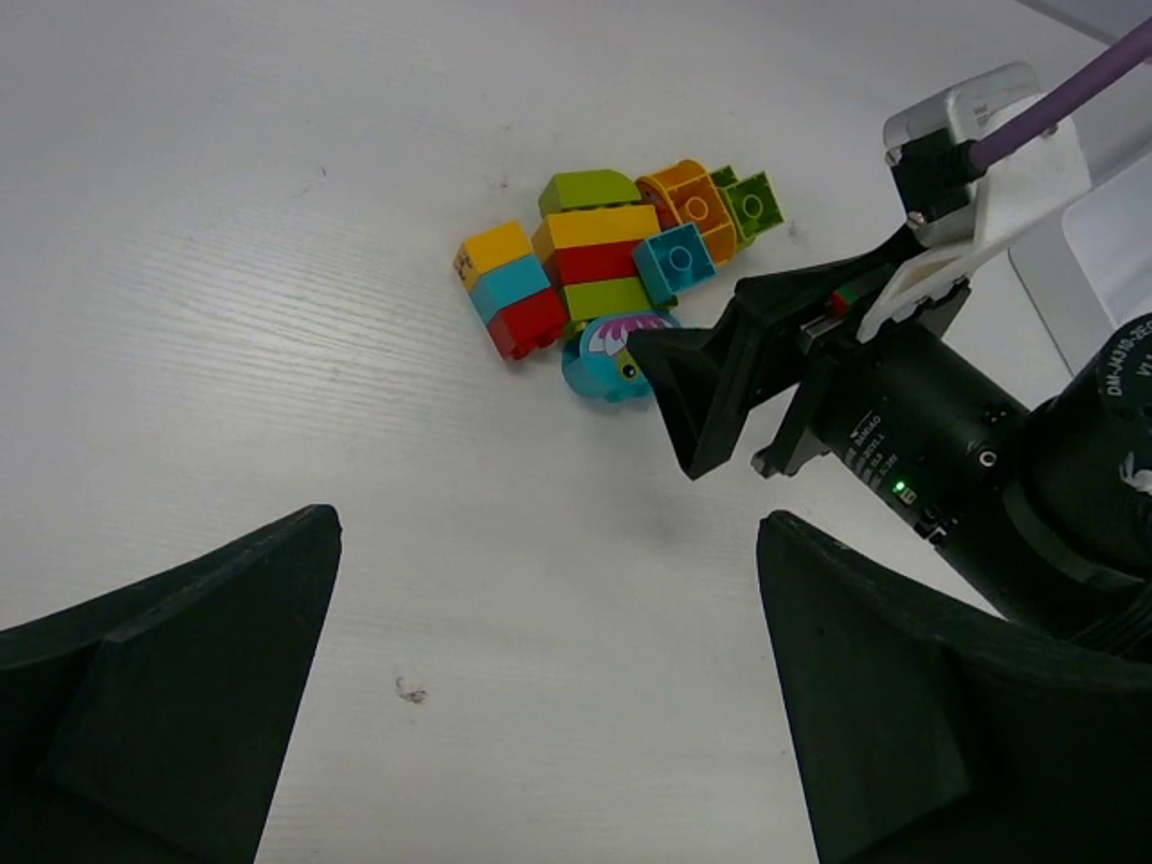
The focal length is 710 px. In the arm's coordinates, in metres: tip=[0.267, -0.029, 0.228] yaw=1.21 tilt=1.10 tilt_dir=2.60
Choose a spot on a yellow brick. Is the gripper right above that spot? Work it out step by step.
Yellow brick: pixel (497, 247)
Spot straight below the gripper: (413, 550)
Gap right in the picture ≈ 0.030 m
Gap up in the picture ≈ 0.148 m
Picture right, in the arm's axes = (cos(yaw), sin(yaw)) = (cos(1.21), sin(1.21)) = (0.353, 0.936)
Picture up, in the arm's axes = (-sin(yaw), cos(yaw)) = (-0.936, 0.353)
Move = gap right × picture right + gap up × picture up = 0.030 × (0.353, 0.936) + 0.148 × (-0.936, 0.353) = (-0.128, 0.080) m
Target = tip + move = (0.267, -0.029) + (-0.128, 0.080) = (0.139, 0.051) m
Distance to move = √((-0.128)² + 0.080²) = 0.151 m
Lined up (within 0.02 m)? 0.151 ≥ 0.02, so no
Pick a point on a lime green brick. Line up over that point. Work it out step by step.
Lime green brick: pixel (578, 189)
Spot straight below the gripper: (413, 550)
Gap right in the picture ≈ 0.071 m
Gap up in the picture ≈ 0.185 m
Picture right, in the arm's axes = (cos(yaw), sin(yaw)) = (cos(1.21), sin(1.21)) = (0.353, 0.936)
Picture up, in the arm's axes = (-sin(yaw), cos(yaw)) = (-0.936, 0.353)
Move = gap right × picture right + gap up × picture up = 0.071 × (0.353, 0.936) + 0.185 × (-0.936, 0.353) = (-0.148, 0.132) m
Target = tip + move = (0.267, -0.029) + (-0.148, 0.132) = (0.119, 0.103) m
Distance to move = √((-0.148)² + 0.132²) = 0.198 m
Lined up to begin with (within 0.02 m)? 0.198 ≥ 0.02, so no
